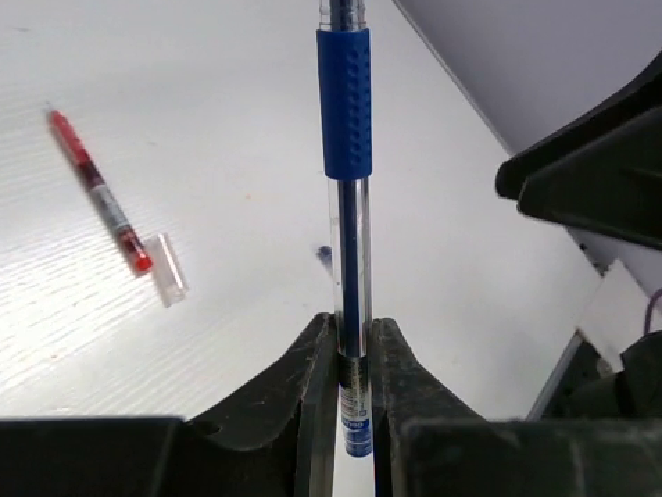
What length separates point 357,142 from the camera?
0.12 metres

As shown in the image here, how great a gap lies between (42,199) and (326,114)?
0.27 metres

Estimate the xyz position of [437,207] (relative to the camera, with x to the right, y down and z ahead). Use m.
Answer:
(0.107, -0.041, 0.538)

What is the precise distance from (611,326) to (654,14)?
1.166ft

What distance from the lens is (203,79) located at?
44.4 centimetres

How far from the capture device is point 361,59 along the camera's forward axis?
0.357 ft

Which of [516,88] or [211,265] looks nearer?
[211,265]

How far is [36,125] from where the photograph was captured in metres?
0.35

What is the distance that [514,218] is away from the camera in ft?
2.00

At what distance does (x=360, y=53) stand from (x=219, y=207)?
29.7cm

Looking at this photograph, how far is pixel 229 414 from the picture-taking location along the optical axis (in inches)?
3.20

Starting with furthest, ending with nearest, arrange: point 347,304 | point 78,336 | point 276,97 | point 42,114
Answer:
1. point 276,97
2. point 42,114
3. point 78,336
4. point 347,304

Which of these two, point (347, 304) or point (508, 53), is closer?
point (347, 304)

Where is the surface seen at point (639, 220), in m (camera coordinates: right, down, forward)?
(0.104, -0.010, 0.175)

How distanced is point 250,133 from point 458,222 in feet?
0.75

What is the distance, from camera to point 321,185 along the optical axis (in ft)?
1.51

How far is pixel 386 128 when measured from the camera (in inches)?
21.78
